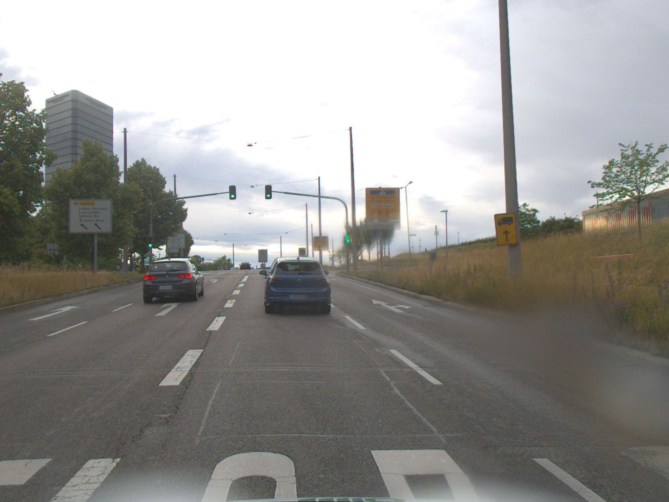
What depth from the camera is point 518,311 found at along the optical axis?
15.7m

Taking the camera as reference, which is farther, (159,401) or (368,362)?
(368,362)

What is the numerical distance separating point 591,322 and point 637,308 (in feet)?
3.06

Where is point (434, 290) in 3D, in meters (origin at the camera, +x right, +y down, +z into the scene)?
(3.46, 1.29, 23.58)

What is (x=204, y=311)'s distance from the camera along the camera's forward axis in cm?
1879

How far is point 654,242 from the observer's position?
28572 millimetres

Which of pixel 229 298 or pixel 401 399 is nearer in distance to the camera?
pixel 401 399

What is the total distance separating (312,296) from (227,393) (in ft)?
30.5

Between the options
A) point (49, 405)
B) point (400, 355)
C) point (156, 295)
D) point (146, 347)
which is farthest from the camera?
point (156, 295)

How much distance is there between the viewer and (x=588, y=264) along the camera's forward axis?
2780 cm

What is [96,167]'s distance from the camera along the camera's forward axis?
41957mm

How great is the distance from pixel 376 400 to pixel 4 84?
24.6 m

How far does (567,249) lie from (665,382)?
25.8 m

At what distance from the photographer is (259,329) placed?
46.4 feet

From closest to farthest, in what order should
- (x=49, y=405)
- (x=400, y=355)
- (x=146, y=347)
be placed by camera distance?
1. (x=49, y=405)
2. (x=400, y=355)
3. (x=146, y=347)

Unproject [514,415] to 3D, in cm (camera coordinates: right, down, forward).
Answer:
(175, 153, 664)

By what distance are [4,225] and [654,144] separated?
2585 cm

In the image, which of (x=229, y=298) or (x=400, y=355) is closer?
(x=400, y=355)

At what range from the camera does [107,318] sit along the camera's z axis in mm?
17121

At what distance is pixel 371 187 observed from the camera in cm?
3936

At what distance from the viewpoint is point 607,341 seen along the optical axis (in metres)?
11.1

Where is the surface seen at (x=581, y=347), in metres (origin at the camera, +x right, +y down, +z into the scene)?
(4.10, 1.53, 11.35)

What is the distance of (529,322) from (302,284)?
5.54m
